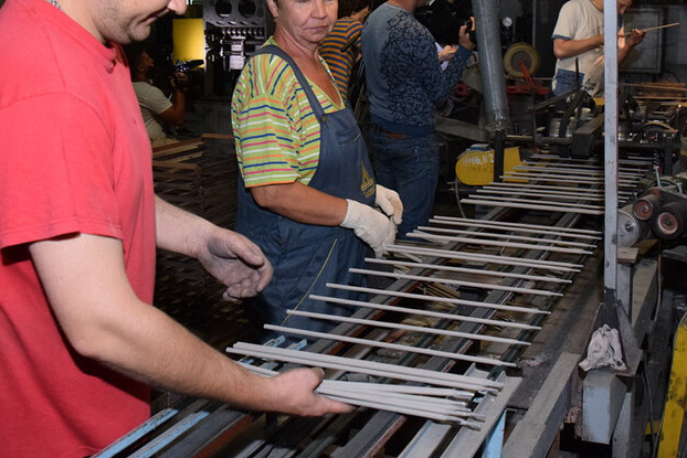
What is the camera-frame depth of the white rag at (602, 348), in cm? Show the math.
Edges: (603, 324), (603, 368)
True size parallel to the image plane ≈ 9.8 cm
Apparent size = 368 − 324 = 44 px
Focal length ≈ 770 px
Depth = focal length × true size / apparent size = 770 × 9.8 / 44 = 171.5 cm
